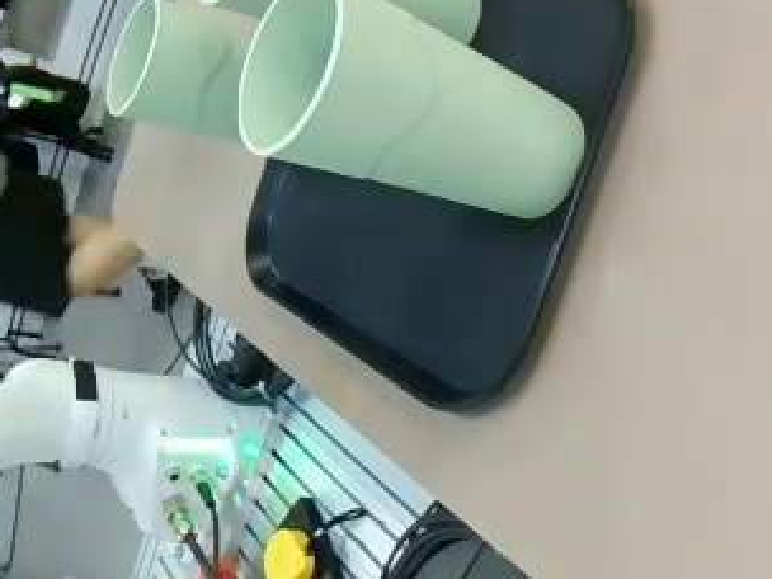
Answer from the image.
Query: is the tray cup seen at column 356, row 90 thinner than 1 inch across
Write 1 for yes and 0 for no.
Result: 0
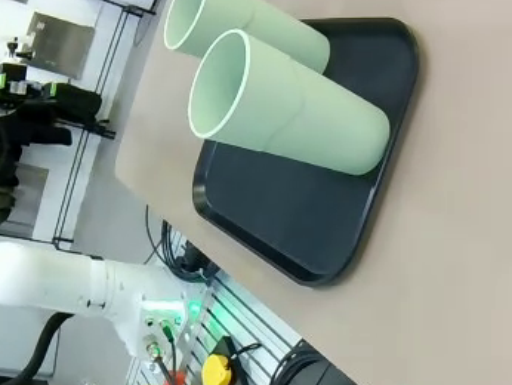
Query: is the cup seen at column 258, row 101 thinner than 1 inch across
Write 1 for yes and 0 for no.
Result: 0
